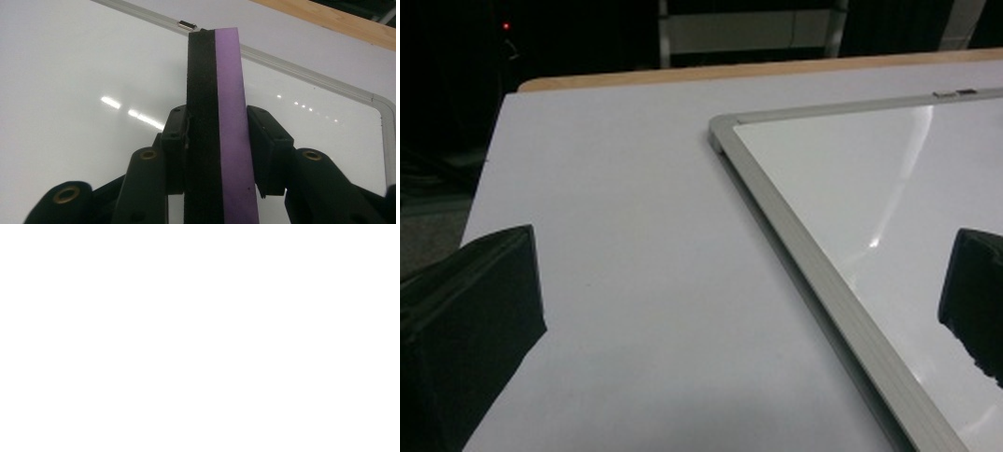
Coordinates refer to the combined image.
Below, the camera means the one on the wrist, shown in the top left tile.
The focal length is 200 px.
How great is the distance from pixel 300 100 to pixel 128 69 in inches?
6.42

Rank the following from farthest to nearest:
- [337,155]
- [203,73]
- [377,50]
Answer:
1. [377,50]
2. [337,155]
3. [203,73]

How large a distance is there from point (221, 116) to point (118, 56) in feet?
0.48

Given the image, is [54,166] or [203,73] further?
[54,166]

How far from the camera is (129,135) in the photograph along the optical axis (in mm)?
156

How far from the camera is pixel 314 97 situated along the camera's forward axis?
0.633ft

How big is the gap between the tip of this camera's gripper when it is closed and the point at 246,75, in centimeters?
10.4

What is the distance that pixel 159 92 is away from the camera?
17.9 centimetres

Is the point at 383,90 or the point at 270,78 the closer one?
the point at 270,78

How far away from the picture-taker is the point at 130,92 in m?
0.18

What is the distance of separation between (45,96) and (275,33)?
255 millimetres

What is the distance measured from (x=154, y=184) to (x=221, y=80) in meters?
0.06

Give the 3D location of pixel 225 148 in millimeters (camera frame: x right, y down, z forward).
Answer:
(12, 15, 86)

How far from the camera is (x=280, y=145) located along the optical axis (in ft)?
0.23

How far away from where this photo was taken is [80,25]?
212 mm

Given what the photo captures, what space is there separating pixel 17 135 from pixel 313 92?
253 millimetres

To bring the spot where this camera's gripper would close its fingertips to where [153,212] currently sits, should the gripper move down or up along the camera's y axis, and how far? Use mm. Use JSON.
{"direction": "down", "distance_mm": 17}

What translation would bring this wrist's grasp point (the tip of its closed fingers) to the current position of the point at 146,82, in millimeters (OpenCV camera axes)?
(-55, -33, 71)

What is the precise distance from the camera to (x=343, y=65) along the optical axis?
235 mm

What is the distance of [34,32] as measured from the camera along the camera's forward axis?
0.664ft

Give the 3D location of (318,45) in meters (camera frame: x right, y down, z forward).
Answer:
(0.150, -0.081, 0.249)

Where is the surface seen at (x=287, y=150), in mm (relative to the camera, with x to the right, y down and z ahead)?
(31, 14, 70)

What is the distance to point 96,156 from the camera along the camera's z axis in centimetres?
14.6

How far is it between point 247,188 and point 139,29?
0.20m

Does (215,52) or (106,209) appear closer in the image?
(106,209)

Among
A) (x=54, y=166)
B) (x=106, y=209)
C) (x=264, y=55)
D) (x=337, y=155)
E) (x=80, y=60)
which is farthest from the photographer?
(x=264, y=55)

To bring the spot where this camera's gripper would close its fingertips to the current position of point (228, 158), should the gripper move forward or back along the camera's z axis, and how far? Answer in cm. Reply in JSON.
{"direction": "back", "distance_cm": 2.9}
